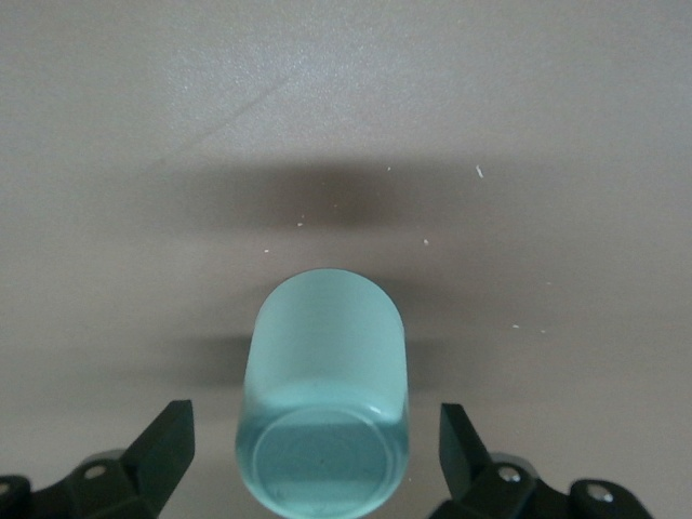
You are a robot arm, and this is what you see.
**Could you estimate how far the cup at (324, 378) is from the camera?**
The distance from the camera to the cup at (324, 378) is 0.13 m.

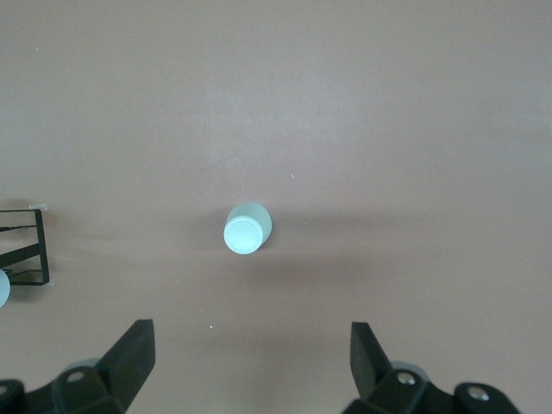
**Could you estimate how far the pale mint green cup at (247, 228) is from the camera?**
The distance from the camera to the pale mint green cup at (247, 228) is 0.47 m.

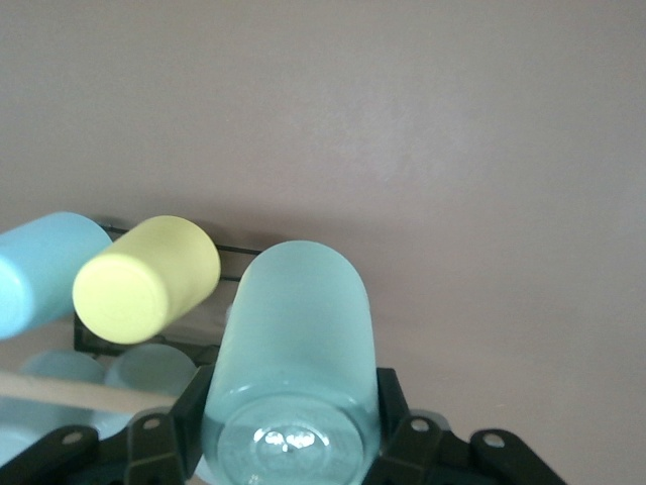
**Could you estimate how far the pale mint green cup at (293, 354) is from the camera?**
The distance from the camera to the pale mint green cup at (293, 354) is 0.12 m.

